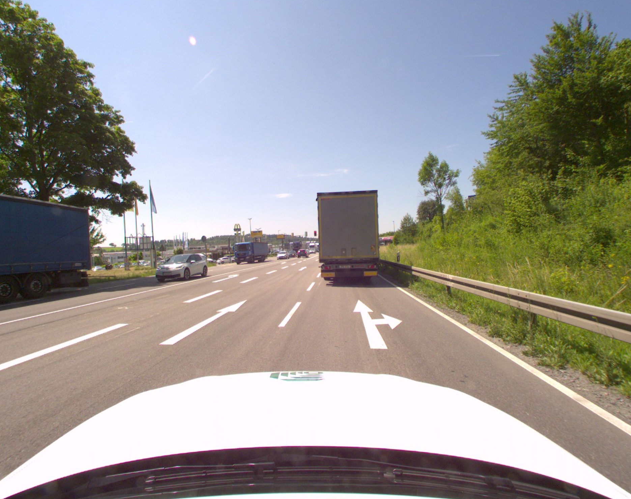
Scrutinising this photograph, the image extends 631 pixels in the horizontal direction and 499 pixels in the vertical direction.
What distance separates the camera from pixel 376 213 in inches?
538

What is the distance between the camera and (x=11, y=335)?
20.2 feet

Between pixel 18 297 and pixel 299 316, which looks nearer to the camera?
pixel 299 316

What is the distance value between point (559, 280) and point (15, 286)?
18356 millimetres

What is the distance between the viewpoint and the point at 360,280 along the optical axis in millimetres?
16119

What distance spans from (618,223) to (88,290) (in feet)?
70.5

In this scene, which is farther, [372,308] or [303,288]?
[303,288]

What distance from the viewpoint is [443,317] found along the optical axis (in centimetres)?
728

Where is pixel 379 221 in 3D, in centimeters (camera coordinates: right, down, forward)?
(256, -112, 1367)

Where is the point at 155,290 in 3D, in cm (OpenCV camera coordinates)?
(-701, 175, 1375)

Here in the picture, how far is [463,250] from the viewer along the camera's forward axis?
67.8 ft

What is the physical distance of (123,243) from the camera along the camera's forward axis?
38.9 metres

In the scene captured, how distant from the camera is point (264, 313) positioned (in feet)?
25.9

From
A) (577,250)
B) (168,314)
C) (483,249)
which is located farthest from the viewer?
(483,249)

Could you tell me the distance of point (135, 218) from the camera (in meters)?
42.1

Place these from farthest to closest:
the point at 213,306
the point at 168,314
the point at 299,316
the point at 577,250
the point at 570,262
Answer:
the point at 577,250
the point at 570,262
the point at 213,306
the point at 168,314
the point at 299,316

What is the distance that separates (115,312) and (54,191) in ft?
75.8

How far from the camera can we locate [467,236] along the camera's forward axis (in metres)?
26.0

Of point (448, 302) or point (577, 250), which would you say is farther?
point (577, 250)

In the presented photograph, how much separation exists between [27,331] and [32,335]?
414 millimetres

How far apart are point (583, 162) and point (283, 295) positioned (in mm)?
23302

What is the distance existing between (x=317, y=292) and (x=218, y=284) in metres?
5.87

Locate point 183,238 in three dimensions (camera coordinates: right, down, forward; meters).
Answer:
(-31.92, -2.67, 76.53)
